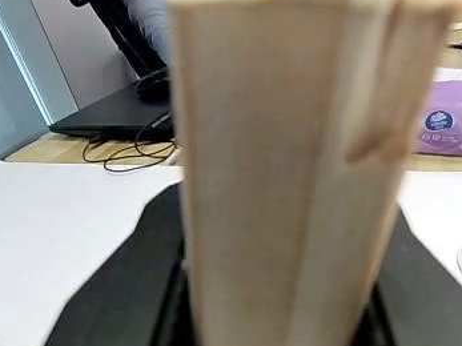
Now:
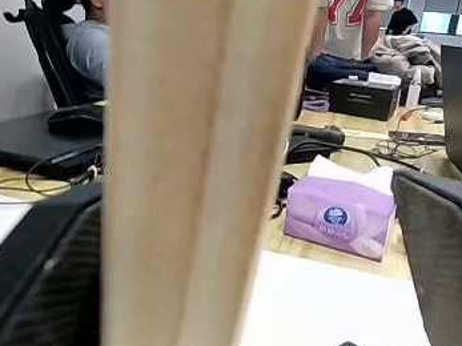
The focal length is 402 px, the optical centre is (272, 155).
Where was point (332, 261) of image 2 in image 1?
[442, 168]
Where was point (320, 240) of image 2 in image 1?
[425, 149]
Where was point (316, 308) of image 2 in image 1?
[436, 216]
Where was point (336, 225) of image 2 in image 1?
[441, 130]
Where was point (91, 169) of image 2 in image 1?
hidden
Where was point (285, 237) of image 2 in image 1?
hidden
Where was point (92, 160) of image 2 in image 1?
hidden
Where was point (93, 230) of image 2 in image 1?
on the gripper
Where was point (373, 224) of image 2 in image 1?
out of view
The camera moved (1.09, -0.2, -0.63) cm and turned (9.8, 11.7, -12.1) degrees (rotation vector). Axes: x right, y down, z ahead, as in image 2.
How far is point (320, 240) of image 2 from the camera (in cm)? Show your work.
Match in image 1: (425, 149)
Lens distortion: small
Without the rotation = (425, 149) rotated by (-9.8, -11.7, 12.1) degrees = (330, 239)
Disparity in x = 330 - 320 = 10 px
Pixels from centre = 330 - 272 = 58 px
Depth = (focal length * move right - pixels from centre * move ahead) / disparity = (402 * 1.09 - 58 * (-0.63)) / 10 = (438.18 - (-36.54)) / 10 = 474.72 / 10 = 47.5 cm
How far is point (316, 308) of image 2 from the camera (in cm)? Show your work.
Match in image 1: (436, 216)
Lens distortion: small
Without the rotation = (436, 216) rotated by (-9.8, -11.7, 12.1) degrees = (329, 308)
Disparity in x = 329 - 316 = 13 px
Pixels from centre = 329 - 272 = 57 px
Depth = (focal length * move right - pixels from centre * move ahead) / disparity = (402 * 1.09 - 57 * (-0.63)) / 13 = (438.18 - (-35.91)) / 13 = 474.09 / 13 = 36.5 cm
